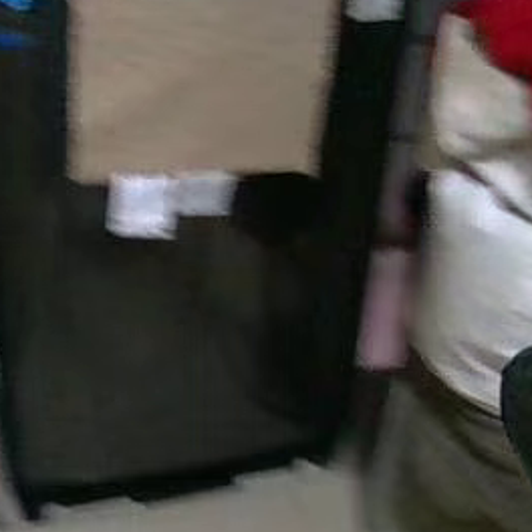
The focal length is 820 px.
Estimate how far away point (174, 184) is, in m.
1.08
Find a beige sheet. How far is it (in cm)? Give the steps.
Location: (230, 1)
Edge pixels: (72, 48), (332, 54)
Span in pixels = sqrt((332 - 72)^2 + (54 - 48)^2) = 260 px
Real span: about 33.2 cm
Distance from the camera = focal length * real span / span in pixels = 820 * 33.2 / 260 = 104.7 cm
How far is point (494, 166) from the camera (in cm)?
78.9
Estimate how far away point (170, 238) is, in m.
1.11
